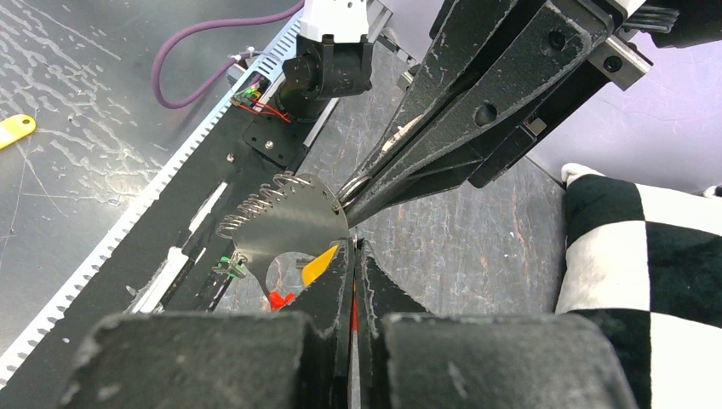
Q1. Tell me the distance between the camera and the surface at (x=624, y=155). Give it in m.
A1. roughly 0.749 metres

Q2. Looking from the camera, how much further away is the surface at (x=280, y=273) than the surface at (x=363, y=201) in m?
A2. roughly 0.281 metres

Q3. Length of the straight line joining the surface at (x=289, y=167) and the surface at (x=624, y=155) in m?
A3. roughly 0.689 metres

